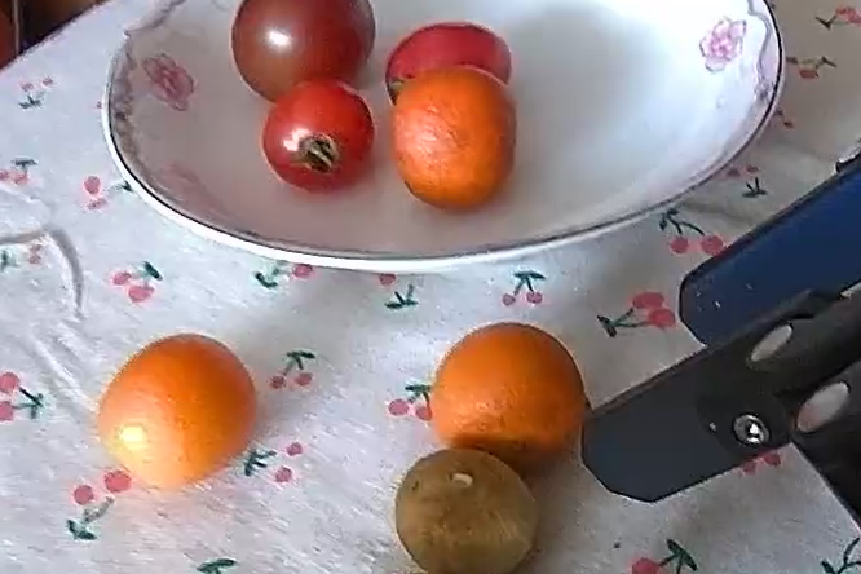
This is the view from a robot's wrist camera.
Is the white plate at (645, 48) down or up from the orange at (179, 403), going by the image?
=> up
With the orange at (179, 403) as reference, answer right or left: where is the white plate at (645, 48) in the image?
=> right
Given a maximum jaw aperture of 1 centimetre, is the orange at (179, 403) too wide to be grasped between the jaws? Return a boolean.
=> true
